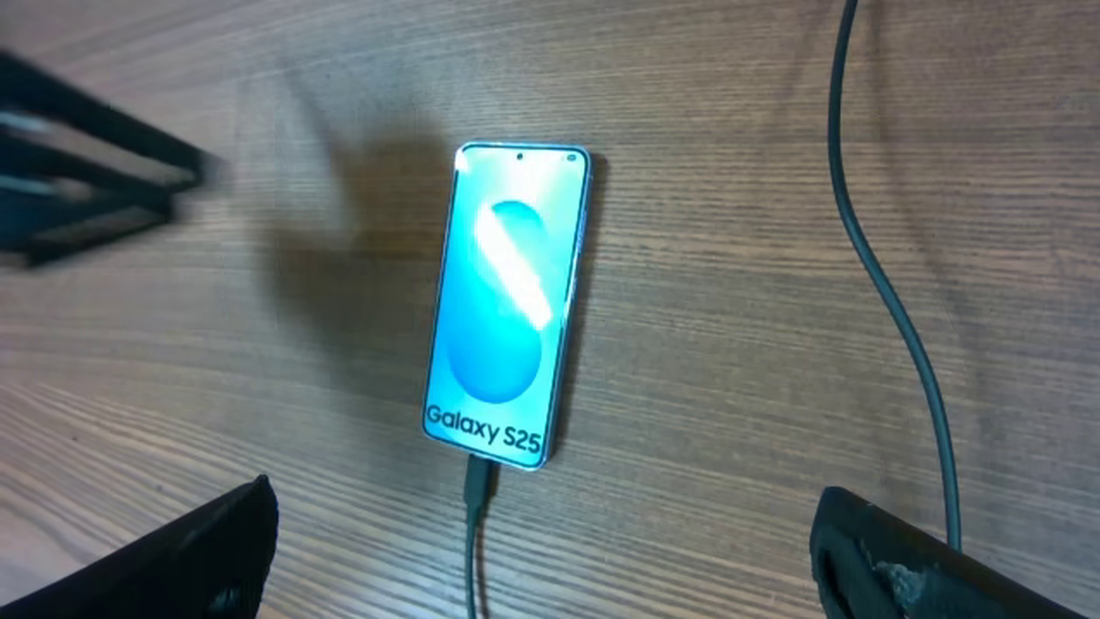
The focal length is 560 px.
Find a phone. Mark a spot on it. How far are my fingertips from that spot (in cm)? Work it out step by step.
Where the fingertips would meet: pixel (543, 512), depth: about 9.5 cm
Phone: pixel (513, 241), depth: about 26.1 cm
Ahead = object depth - fingertip depth = 26.1 - 9.5 = 16.6 cm
Right of the fingertips: about -1.4 cm
Down from the fingertips: about -6.6 cm
Total distance = sqrt(ahead^2 + right^2 + down^2) = sqrt(16.6^2 + (-1.4)^2 + (-6.6)^2) = 17.9 cm
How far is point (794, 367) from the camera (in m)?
0.216
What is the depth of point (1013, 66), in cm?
19.0
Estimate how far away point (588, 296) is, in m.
0.251
